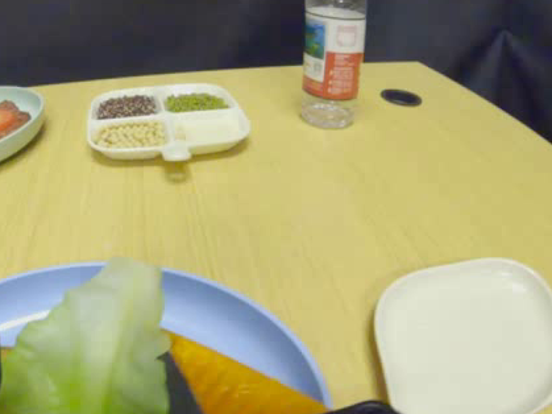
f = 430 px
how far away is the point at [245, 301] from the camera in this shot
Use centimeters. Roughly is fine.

roughly 21 centimeters

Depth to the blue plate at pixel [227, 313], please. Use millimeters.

roughly 215 millimeters

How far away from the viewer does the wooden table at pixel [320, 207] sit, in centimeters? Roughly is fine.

roughly 34 centimeters

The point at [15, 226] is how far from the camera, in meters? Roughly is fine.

roughly 0.27 meters

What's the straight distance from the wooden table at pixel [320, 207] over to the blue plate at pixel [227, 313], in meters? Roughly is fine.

roughly 0.15 meters

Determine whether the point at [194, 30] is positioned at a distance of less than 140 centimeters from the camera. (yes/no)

yes

